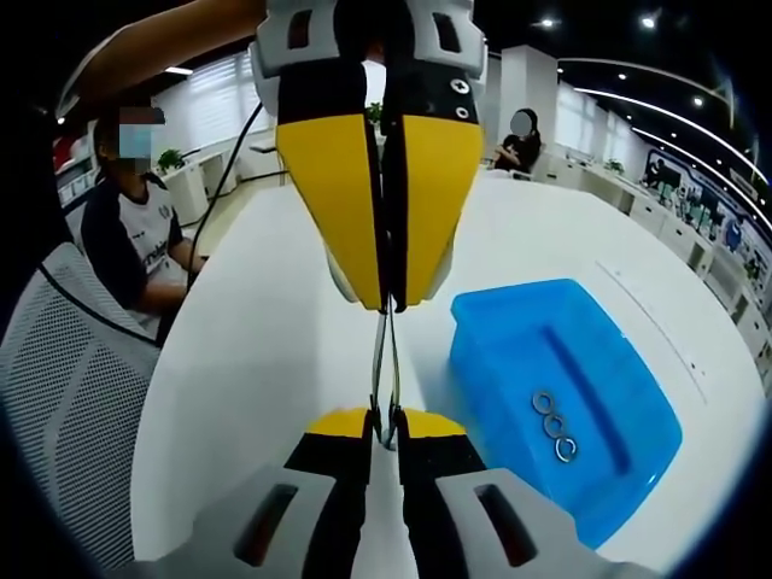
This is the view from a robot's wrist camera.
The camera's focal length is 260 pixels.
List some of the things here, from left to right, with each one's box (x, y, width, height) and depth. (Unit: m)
- white cabinet: [162, 164, 47, 63], 2.121 m
- white cabinet: [194, 151, 44, 47], 2.792 m
- white cabinet: [534, 153, 49, 38], 2.385 m

